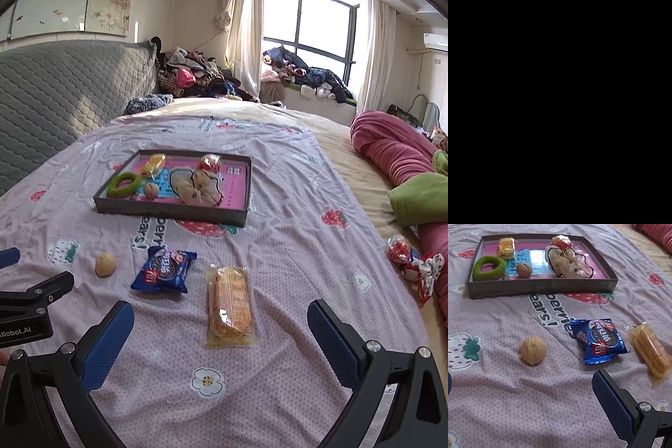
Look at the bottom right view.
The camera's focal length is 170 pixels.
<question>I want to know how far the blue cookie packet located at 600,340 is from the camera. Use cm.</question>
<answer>About 22.3 centimeters.</answer>
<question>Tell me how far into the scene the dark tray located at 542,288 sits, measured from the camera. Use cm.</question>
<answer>About 30.3 centimeters.</answer>
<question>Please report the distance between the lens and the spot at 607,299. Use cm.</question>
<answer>About 32.6 centimeters.</answer>
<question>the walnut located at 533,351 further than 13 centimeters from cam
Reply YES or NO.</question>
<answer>YES.</answer>
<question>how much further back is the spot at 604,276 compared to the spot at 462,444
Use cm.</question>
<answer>About 24.0 centimeters.</answer>
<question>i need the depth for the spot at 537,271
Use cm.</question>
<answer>About 34.5 centimeters.</answer>
